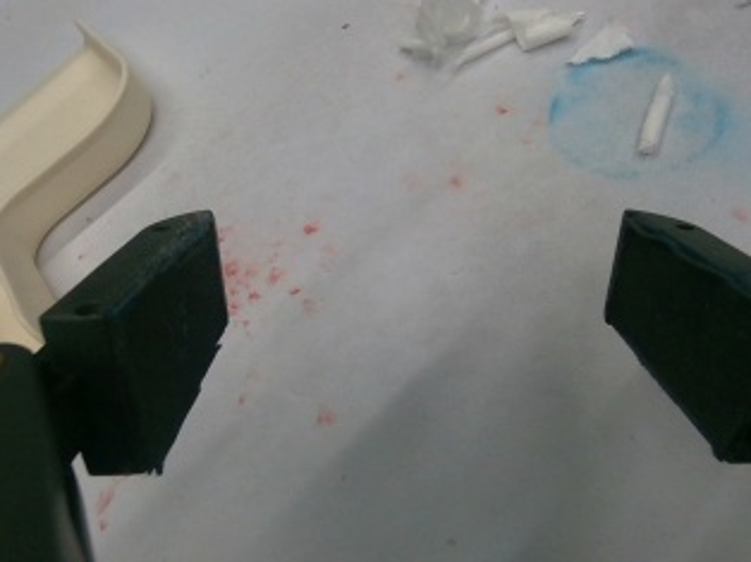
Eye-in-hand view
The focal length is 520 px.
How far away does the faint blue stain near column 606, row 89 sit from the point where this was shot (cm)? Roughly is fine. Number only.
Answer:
15
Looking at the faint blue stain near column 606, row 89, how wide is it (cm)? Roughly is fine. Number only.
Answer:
4
